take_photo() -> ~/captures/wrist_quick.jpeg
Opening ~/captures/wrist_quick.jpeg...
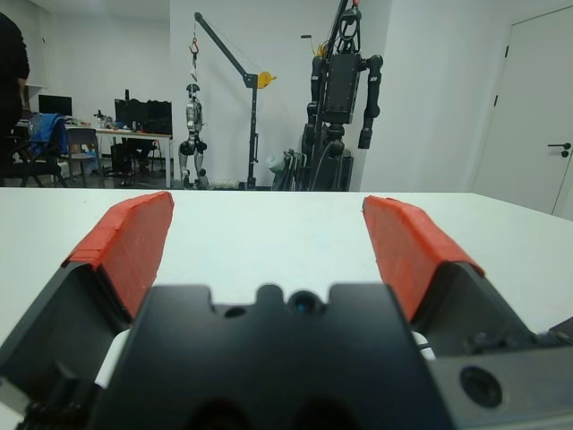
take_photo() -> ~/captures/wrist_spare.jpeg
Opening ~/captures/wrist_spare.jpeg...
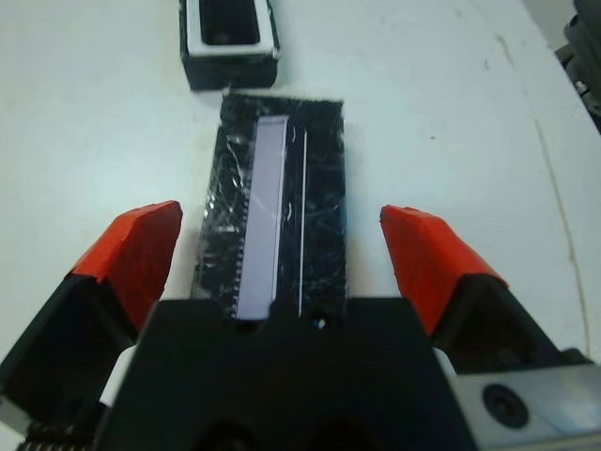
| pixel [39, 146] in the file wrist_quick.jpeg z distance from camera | 206 cm |
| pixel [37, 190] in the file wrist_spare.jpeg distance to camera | 14 cm |
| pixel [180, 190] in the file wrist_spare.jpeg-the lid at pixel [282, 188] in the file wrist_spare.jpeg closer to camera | the lid at pixel [282, 188] in the file wrist_spare.jpeg |
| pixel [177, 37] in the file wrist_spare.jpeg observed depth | 17 cm |
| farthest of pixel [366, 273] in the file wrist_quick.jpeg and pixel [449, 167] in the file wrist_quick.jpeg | pixel [449, 167] in the file wrist_quick.jpeg |
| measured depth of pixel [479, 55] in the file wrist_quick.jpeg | 214 cm |
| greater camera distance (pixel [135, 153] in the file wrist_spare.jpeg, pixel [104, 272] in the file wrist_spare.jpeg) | pixel [135, 153] in the file wrist_spare.jpeg |
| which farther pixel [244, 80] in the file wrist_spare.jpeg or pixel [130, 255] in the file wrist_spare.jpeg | pixel [244, 80] in the file wrist_spare.jpeg |
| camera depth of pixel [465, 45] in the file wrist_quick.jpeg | 211 cm |
